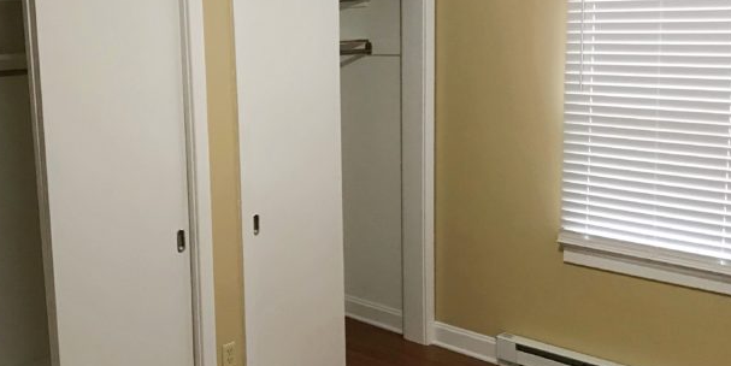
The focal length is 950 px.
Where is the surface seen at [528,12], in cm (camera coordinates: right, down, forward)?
(73, -76, 429)

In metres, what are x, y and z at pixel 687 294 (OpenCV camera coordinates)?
(1.33, 0.46, 3.95)

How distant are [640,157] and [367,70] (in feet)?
5.20

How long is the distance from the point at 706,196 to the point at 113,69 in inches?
92.8

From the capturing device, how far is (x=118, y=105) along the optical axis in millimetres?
3442

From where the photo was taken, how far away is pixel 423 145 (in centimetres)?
474

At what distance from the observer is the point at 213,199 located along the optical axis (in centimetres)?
379

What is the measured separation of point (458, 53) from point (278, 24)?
102 cm

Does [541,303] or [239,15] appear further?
[541,303]

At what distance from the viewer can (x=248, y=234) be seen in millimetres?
3942

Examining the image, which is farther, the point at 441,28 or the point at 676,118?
the point at 441,28

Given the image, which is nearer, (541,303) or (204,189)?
(204,189)

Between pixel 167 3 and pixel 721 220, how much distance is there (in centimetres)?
232

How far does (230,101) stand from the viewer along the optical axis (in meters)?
3.81

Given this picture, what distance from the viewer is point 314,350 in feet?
14.3

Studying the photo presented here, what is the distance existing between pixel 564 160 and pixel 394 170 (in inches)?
40.5

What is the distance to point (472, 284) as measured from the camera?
475 cm

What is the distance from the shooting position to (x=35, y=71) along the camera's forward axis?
10.6 feet

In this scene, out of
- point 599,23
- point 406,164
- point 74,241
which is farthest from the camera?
point 406,164

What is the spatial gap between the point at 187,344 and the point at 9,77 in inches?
51.6

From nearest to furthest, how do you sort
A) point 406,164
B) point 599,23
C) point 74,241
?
point 74,241 → point 599,23 → point 406,164

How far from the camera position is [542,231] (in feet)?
14.4

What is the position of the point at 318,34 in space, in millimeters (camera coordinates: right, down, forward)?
(-206, -652, 4165)
